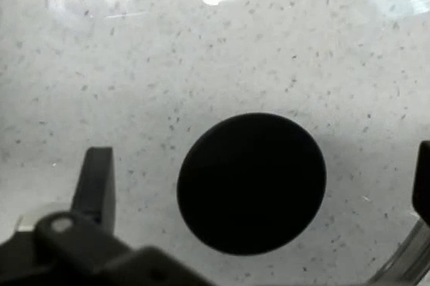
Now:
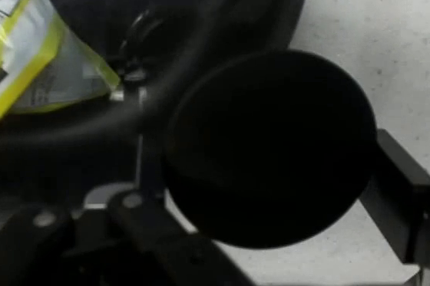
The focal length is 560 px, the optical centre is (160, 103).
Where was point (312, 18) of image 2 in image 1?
[9, 119]
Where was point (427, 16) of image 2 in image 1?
[159, 116]
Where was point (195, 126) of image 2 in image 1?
moved
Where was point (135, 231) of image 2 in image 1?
on the gripper
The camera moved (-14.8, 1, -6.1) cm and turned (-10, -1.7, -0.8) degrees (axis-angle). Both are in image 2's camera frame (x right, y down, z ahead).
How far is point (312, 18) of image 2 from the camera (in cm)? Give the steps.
In image 1: (9, 119)
Lens distortion: small
With the camera's turn undone = (9, 119) rotated by (10, 1.7, 0.8) degrees = (26, 19)
Parallax in x = 26 - 312 = -286 px
Pixels from centre = 26 - 160 = -134 px
Depth = (focal length · move right - pixels from centre · move ahead) / parallax = (560 · (-14.8) - (-134) · (-6.1)) / (-286) = (-8288 - 817.4) / (-286) = -9105.4 / (-286) = 31.8 cm
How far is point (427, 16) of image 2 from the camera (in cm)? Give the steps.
In image 1: (159, 116)
Lens distortion: small
With the camera's turn undone = (159, 116) rotated by (10, 1.7, 0.8) degrees = (176, 18)
Parallax in x = 176 - 427 = -251 px
Pixels from centre = 176 - 160 = 16 px
Depth = (focal length · move right - pixels from centre · move ahead) / parallax = (560 · (-14.8) - 16 · (-6.1)) / (-251) = (-8288 - (-97.6)) / (-251) = -8190.4 / (-251) = 32.6 cm
